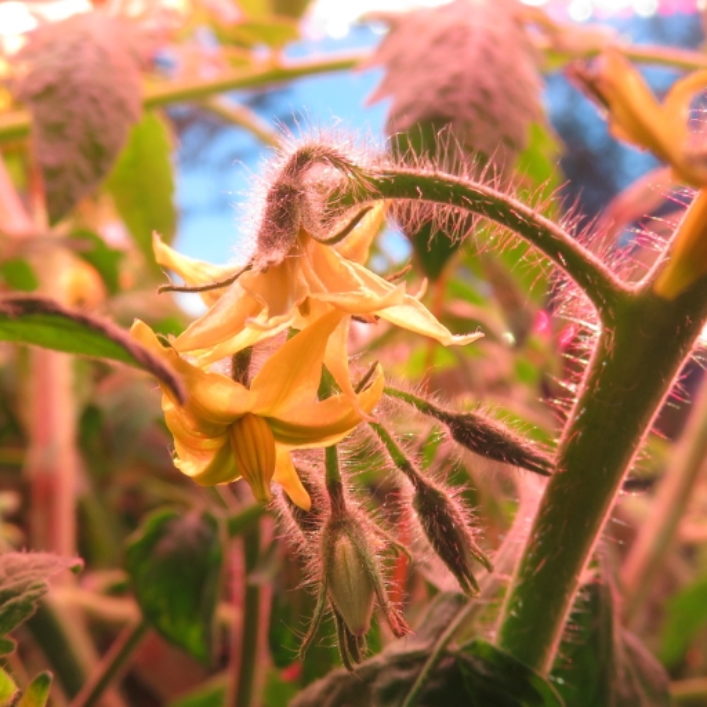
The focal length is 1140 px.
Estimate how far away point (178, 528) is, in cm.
12.4
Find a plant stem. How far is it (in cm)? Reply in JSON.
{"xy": [24, 122], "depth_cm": 17.0}
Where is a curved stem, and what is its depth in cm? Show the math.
Position in the image: (602, 452)
Endpoints: (512, 655), (695, 210)
Size in the image = √((695 - 512)² + (655 - 210)²) = 481 px
Real size ≈ 3.5 cm
Depth = focal length × real size / size in the image = 1140 × 3.5 / 481 = 8.3 cm
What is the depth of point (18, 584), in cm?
8.4
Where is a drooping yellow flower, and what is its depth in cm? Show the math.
Position in the image: (296, 296)
Endpoints: (160, 265), (481, 336)
Size in the image = √((481 - 160)² + (336 - 265)²) = 329 px
Real size ≈ 2.3 cm
Depth = focal length × real size / size in the image = 1140 × 2.3 / 329 = 8.0 cm
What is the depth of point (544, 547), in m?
0.084
